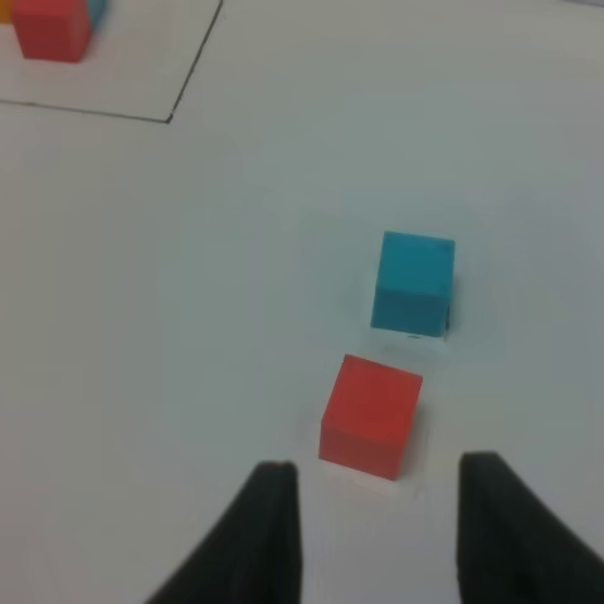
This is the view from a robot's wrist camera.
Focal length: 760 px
Input: If I widen the canvas only on the side where the cyan-blue cube at (413, 281) lies relative to the gripper, do I extend the left or right edge?
Output: Right
Input: To push the cyan-blue cube at (413, 281) toward the gripper, which side of it should your hand go on, left or right, as seen from the camera?
Output: Right
